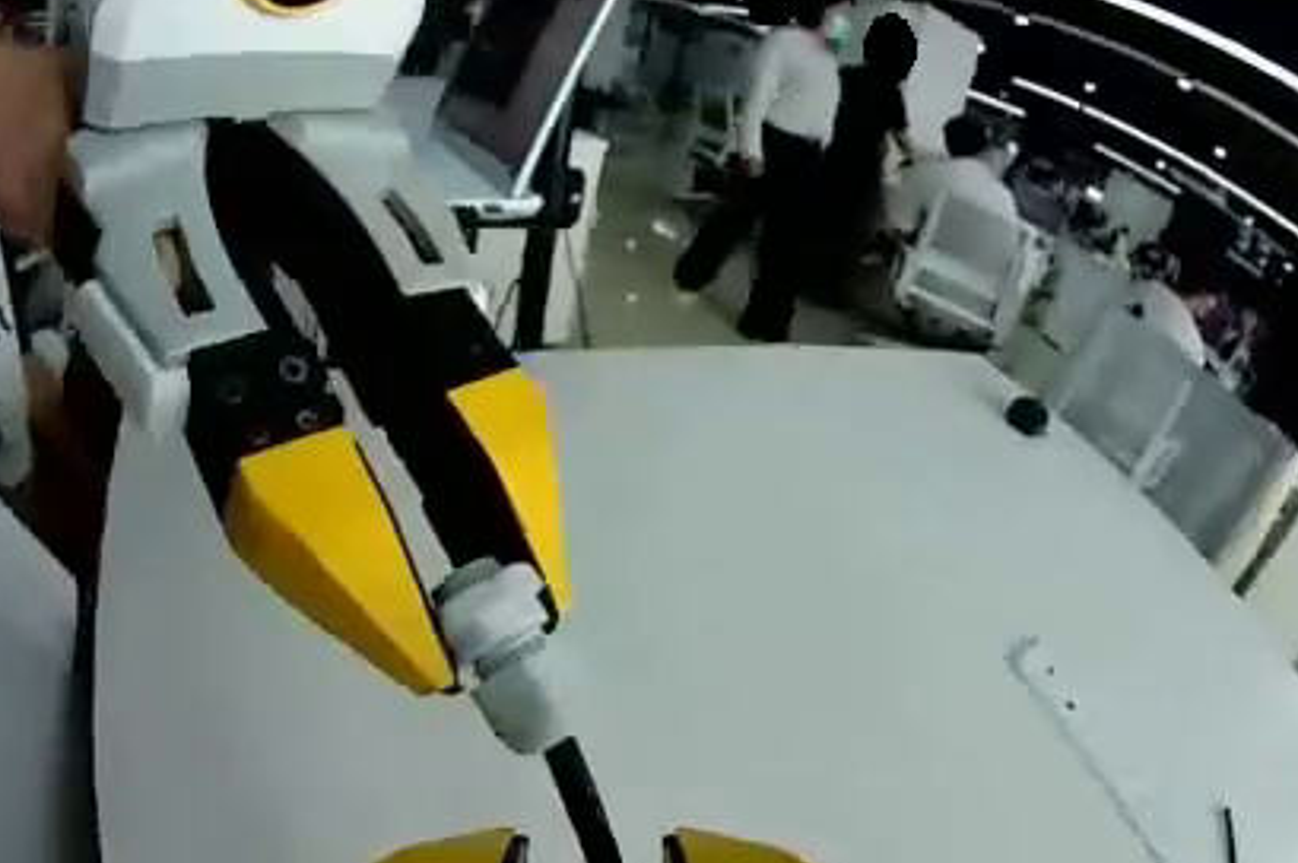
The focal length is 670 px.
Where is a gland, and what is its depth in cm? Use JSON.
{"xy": [499, 642], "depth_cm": 11.2}
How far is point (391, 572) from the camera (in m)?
0.108
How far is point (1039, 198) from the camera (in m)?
2.306
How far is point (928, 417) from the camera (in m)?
0.700
